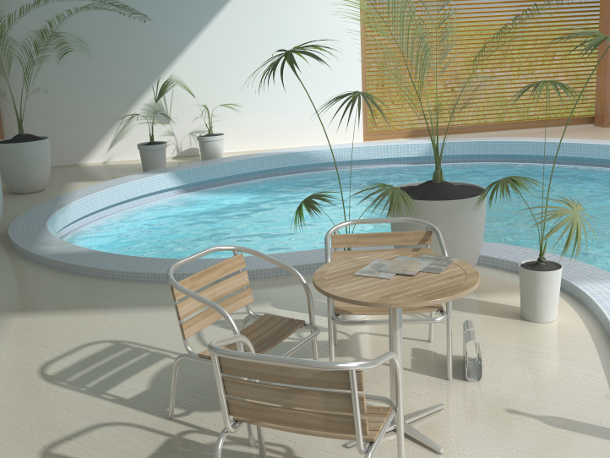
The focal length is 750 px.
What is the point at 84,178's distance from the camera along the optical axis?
10.0m

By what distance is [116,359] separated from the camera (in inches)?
166

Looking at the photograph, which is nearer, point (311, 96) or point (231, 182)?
point (231, 182)

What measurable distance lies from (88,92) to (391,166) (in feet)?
15.1

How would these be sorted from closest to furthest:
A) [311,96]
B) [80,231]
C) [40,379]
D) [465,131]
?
[40,379]
[80,231]
[311,96]
[465,131]

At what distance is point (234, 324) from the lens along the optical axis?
3.16 m

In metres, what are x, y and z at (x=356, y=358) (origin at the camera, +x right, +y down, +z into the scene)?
(0.28, 0.71, 4.10)

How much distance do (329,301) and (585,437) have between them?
4.26ft

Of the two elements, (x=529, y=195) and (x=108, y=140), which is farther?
(x=108, y=140)

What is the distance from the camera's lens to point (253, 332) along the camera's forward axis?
3593mm

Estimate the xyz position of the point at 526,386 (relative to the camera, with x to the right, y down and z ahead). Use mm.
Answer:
(1088, 773, 3703)

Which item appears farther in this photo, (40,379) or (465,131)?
(465,131)

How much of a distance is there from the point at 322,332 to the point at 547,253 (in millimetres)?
2021

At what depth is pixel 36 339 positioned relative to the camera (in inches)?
180

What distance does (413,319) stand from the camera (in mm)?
3672

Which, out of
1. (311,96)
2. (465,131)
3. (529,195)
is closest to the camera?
(529,195)

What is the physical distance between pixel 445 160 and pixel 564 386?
790cm

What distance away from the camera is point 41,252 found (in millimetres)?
6211

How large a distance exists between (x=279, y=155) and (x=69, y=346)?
6.68 meters

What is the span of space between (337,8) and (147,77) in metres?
3.05

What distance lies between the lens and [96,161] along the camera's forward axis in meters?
11.2

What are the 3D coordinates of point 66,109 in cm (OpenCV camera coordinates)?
(-350, -175, 1091)

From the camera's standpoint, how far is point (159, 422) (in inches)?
138
